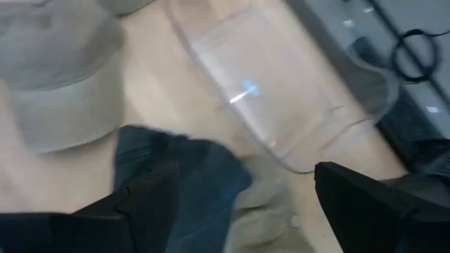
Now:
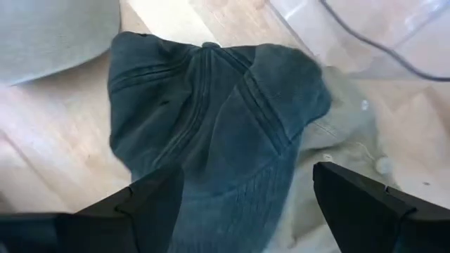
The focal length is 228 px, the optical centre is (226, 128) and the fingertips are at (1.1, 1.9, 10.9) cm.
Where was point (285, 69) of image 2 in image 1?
[224, 162]
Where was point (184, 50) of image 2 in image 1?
[165, 138]
